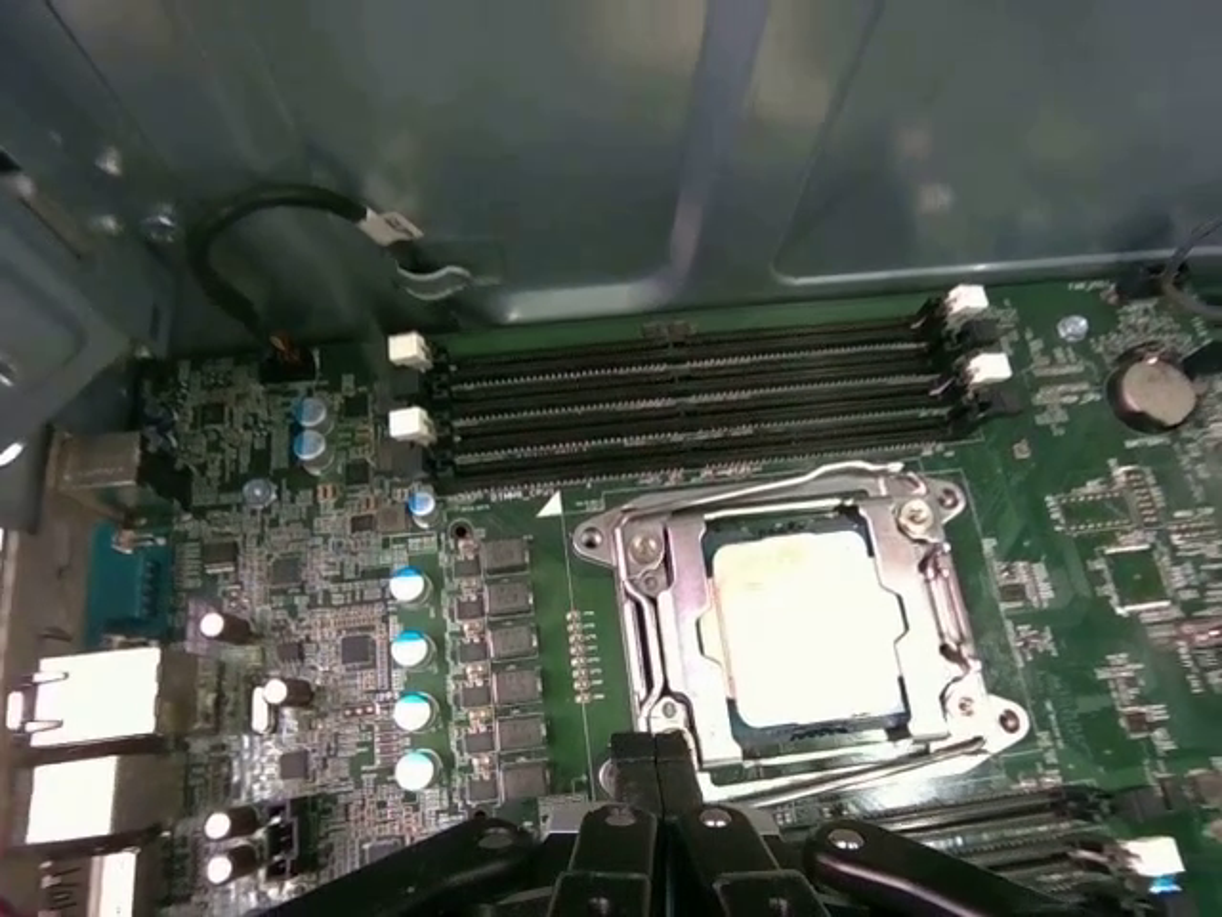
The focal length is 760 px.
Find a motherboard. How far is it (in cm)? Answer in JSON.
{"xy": [888, 545], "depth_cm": 18.7}
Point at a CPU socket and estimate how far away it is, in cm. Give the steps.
Position in the image: (795, 616)
Edges: (630, 662), (963, 607)
Apparent span = √((963 − 630)² + (662 − 607)²) = 338 px
Actual span ≈ 8.2 cm
Distance from the camera = focal length × actual span ÷ apparent span = 760 × 8.2 ÷ 338 = 18.4 cm
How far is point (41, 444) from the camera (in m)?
0.160
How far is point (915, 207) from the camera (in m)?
0.185
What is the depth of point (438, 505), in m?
0.191
